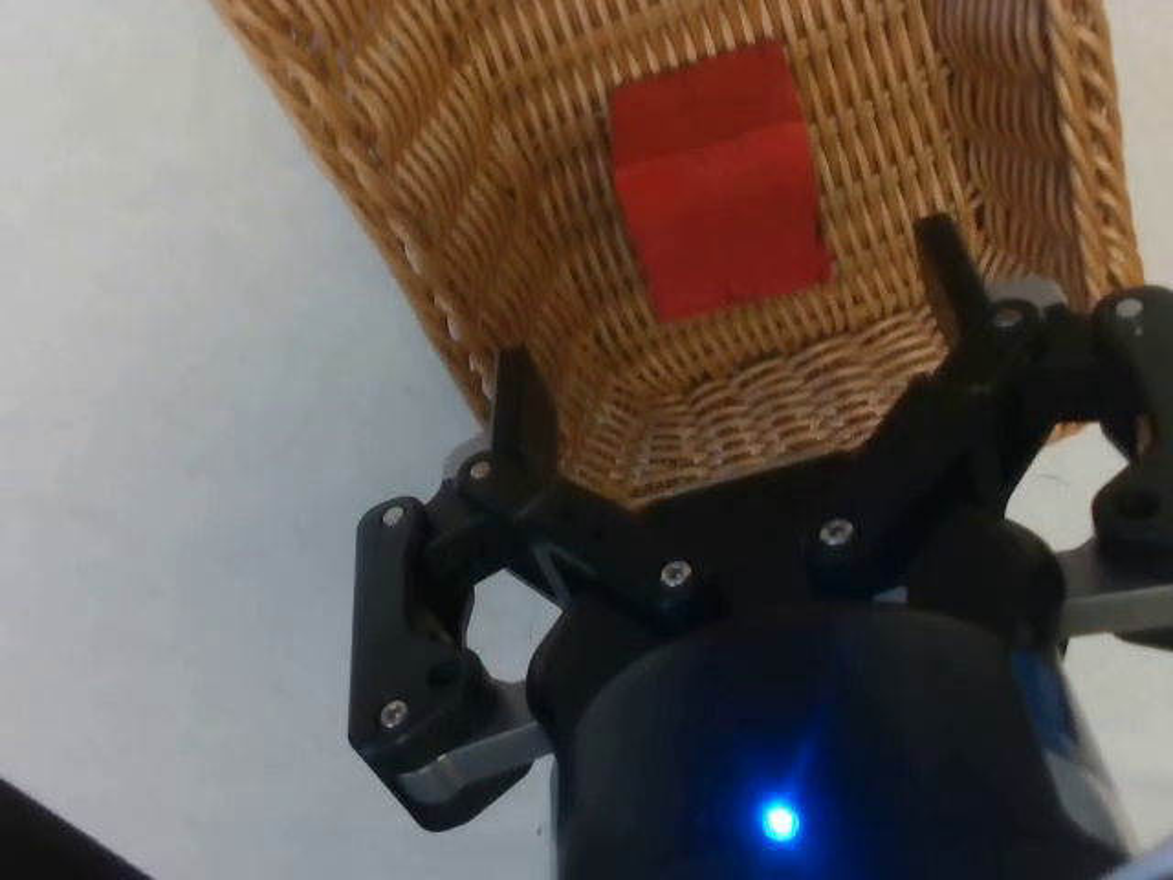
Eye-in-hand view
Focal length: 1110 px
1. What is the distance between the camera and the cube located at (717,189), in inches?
11.1
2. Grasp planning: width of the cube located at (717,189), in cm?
5.0
